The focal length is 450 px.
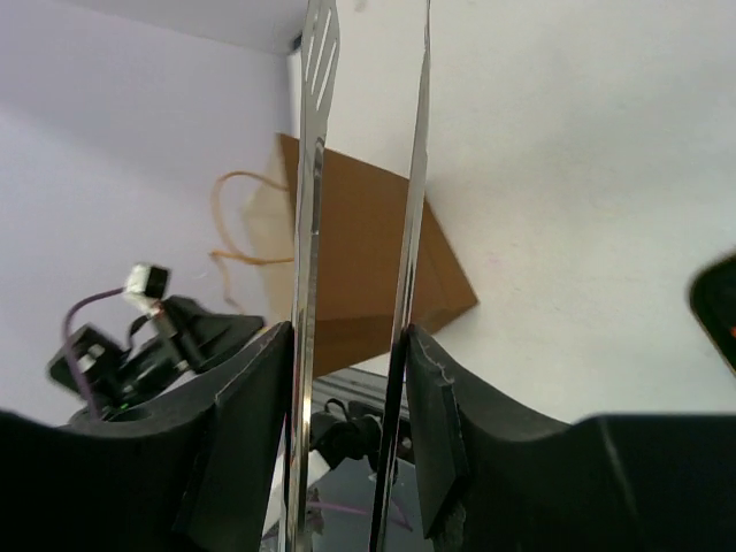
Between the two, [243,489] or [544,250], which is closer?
[243,489]

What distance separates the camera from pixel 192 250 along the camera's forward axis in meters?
0.912

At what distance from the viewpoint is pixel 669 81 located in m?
0.410

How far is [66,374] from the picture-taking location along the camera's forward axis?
49.5 cm

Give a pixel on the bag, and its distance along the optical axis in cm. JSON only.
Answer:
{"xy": [368, 254], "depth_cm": 51.2}

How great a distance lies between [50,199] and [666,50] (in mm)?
907

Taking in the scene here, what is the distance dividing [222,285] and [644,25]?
81.2cm

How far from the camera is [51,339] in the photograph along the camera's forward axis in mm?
768

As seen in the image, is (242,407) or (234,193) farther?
(234,193)

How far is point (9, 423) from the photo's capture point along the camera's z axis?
3.6cm

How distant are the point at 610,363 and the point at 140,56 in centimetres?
95.6

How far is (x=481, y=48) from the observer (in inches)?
22.72

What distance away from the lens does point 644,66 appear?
42.5 cm

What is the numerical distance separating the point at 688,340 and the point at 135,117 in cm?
94.1

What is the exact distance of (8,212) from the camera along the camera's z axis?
2.429 ft

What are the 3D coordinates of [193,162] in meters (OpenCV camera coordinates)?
(-0.357, -0.246, 0.918)

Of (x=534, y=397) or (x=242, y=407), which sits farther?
(x=534, y=397)

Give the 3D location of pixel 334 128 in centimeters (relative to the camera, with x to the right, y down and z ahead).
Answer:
(-6.6, -30.0, 87.2)
